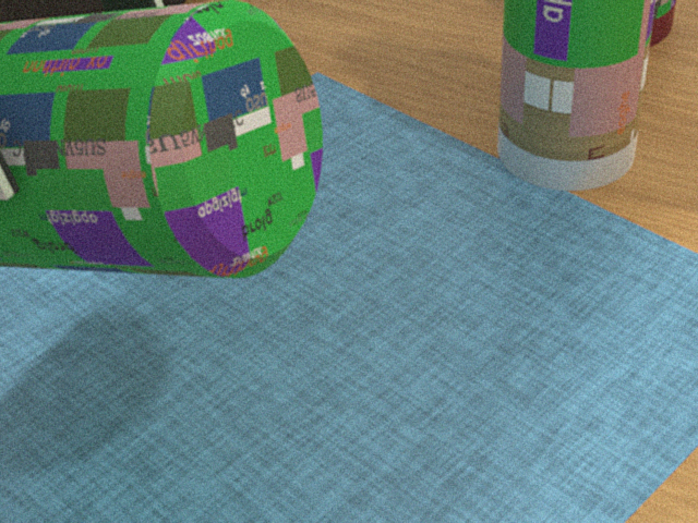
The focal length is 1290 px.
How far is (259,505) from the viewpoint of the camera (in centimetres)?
41.5

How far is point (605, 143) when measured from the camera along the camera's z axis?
0.52 m

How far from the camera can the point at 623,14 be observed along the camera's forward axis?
19.09 inches

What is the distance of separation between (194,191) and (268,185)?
33mm

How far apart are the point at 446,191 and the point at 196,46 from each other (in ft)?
0.72

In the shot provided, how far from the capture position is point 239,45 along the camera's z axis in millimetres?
348

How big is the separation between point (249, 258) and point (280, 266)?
0.491ft

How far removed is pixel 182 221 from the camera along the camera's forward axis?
0.34m

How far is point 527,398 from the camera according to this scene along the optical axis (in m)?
0.45

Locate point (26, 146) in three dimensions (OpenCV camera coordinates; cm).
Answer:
(-8.8, -3.1, 35.1)

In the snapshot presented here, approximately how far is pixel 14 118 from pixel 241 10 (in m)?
0.07

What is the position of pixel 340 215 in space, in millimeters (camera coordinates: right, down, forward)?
(-3, -19, 528)

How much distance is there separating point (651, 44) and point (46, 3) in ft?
0.96

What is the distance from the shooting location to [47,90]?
34.8 centimetres

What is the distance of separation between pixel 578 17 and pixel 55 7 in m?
0.27

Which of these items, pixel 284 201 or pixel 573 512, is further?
pixel 573 512

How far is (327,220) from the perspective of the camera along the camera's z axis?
526 mm

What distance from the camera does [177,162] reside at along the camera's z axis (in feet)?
1.08

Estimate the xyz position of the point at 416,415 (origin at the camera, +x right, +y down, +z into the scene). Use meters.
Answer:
(0.023, 0.053, 0.442)
